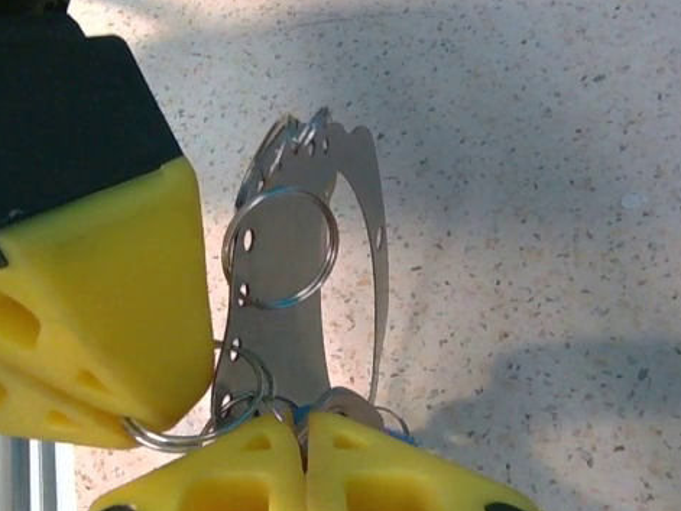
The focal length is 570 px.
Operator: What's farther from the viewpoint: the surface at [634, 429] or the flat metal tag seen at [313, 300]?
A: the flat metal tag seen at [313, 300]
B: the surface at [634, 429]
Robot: B
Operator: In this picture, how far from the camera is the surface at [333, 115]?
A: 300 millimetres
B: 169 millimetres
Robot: A
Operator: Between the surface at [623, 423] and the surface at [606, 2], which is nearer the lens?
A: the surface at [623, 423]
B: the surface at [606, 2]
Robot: A
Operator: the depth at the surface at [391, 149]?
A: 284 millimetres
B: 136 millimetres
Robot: A
